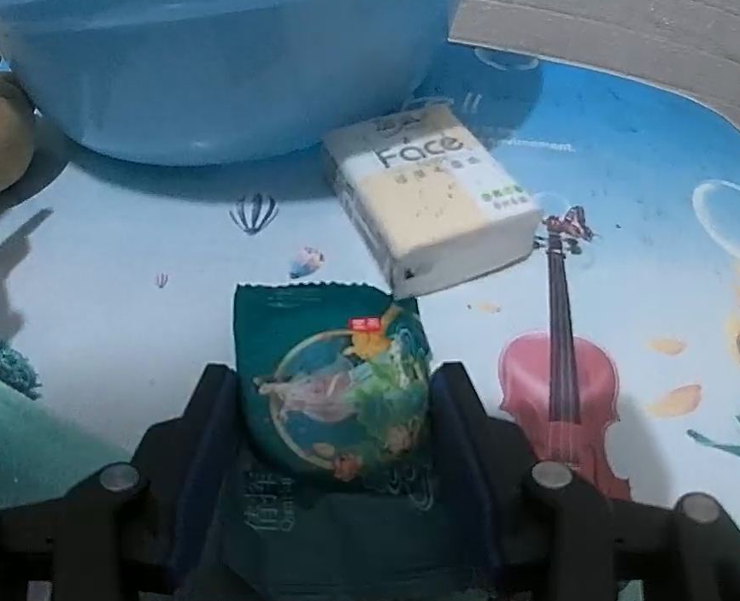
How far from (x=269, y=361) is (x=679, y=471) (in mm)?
112

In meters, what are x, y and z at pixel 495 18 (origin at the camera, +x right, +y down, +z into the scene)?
(0.193, -0.411, 0.681)

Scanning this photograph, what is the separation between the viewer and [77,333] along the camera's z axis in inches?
5.40

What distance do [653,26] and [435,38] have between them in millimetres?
668

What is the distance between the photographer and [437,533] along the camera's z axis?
0.10m

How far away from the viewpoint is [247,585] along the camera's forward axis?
10.1 centimetres

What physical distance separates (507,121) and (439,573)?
0.573 ft

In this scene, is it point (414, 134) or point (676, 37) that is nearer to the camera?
point (414, 134)

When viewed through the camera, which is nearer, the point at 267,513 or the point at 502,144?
the point at 267,513

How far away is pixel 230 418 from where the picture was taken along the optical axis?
0.357 feet

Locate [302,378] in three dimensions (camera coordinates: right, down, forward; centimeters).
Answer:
(-1.6, 1.8, 12.1)

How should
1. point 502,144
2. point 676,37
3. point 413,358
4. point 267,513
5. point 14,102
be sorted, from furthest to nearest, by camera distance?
point 676,37
point 502,144
point 14,102
point 413,358
point 267,513

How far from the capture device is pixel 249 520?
4.12 inches

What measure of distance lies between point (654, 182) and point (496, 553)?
6.85 inches

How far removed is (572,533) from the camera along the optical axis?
6.7cm

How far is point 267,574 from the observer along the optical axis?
9.9cm

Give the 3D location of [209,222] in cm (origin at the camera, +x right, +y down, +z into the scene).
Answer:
(-5.3, -2.5, 16.5)

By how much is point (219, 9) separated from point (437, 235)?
0.263 feet

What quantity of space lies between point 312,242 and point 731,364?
141 mm

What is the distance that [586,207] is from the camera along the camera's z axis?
0.580 feet

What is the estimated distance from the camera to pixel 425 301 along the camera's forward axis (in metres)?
0.15

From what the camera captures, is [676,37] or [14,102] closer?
[14,102]

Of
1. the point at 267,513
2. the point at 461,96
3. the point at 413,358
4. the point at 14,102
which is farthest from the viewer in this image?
the point at 461,96
